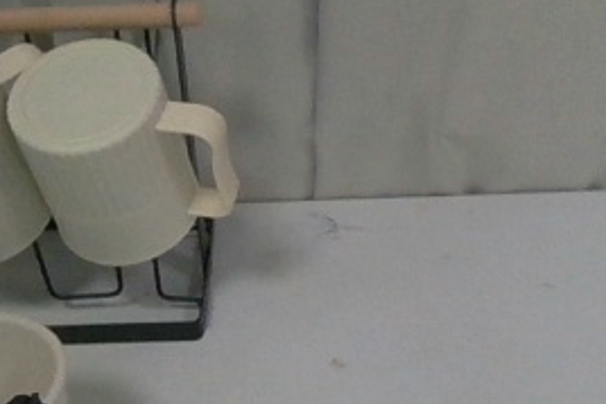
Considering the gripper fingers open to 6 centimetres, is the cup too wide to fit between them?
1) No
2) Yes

2

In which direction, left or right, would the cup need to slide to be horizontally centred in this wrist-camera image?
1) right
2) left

1

